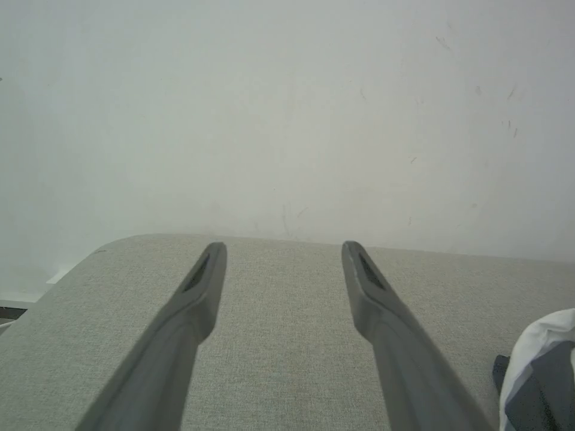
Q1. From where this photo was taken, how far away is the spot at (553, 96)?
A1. 50.4 cm

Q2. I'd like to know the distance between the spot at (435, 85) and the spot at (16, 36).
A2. 75.2 cm

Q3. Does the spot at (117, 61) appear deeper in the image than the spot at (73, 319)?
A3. Yes

